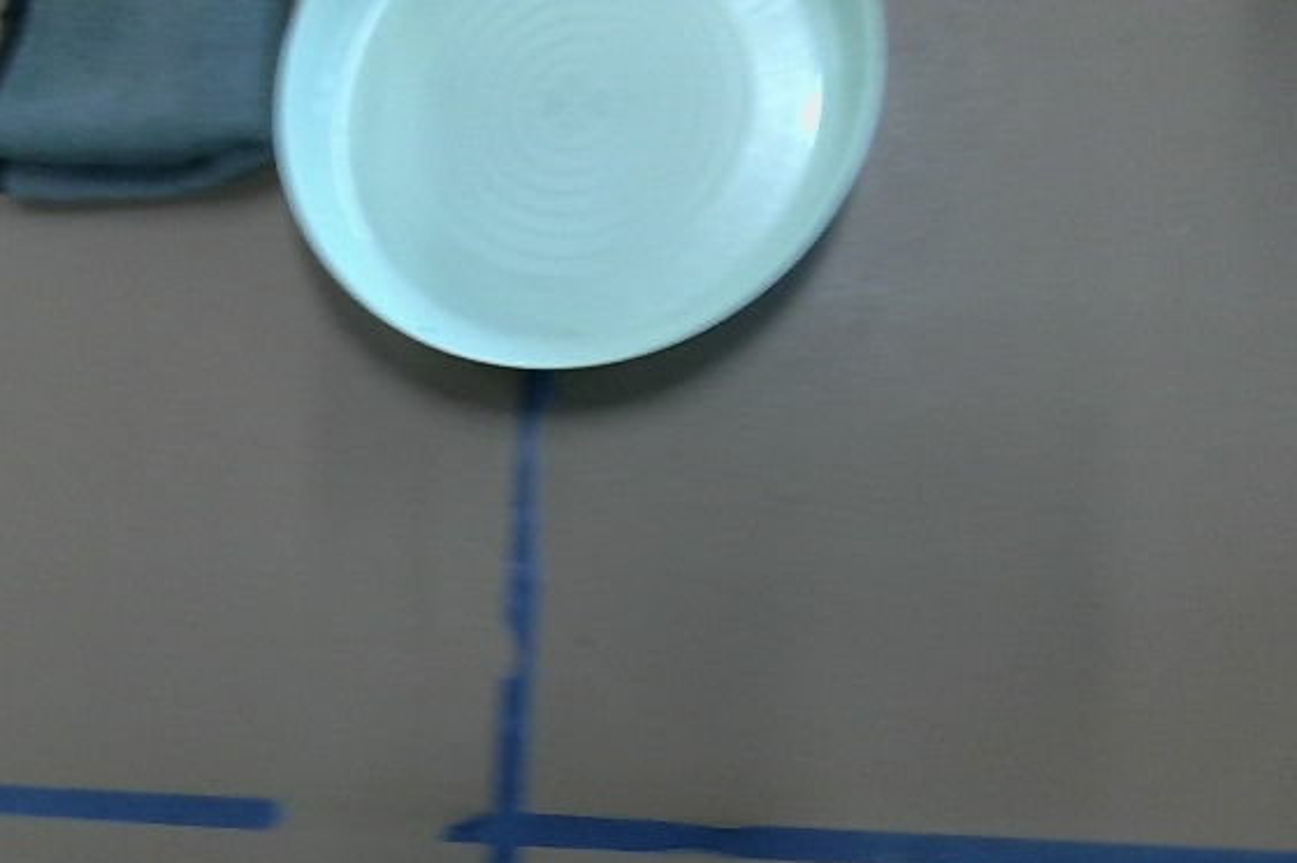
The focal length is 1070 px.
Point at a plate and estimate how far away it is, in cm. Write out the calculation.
Position in the image: (541, 184)
Edge pixels: (284, 184), (850, 184)
Size in the image = 850 - 284 = 566 px
Real size ~ 17.7 cm
Distance from the camera = focal length * real size / size in the image = 1070 * 17.7 / 566 = 33.5 cm
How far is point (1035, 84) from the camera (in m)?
0.33
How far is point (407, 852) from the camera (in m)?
0.33
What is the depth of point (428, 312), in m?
0.34
